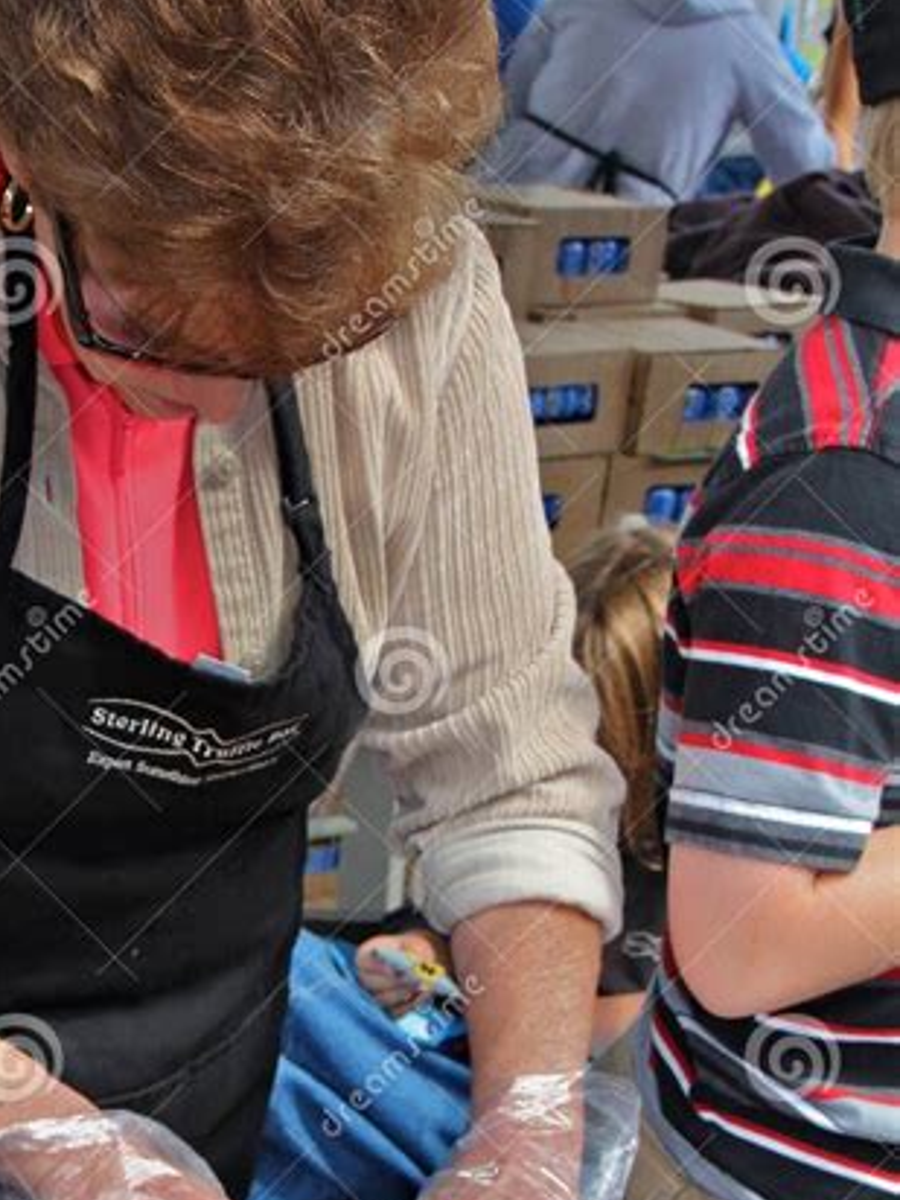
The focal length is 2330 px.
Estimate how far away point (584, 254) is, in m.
3.611
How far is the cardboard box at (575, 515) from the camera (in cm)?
353.1
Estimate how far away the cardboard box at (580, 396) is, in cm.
346.5
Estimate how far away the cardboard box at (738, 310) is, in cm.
395.6
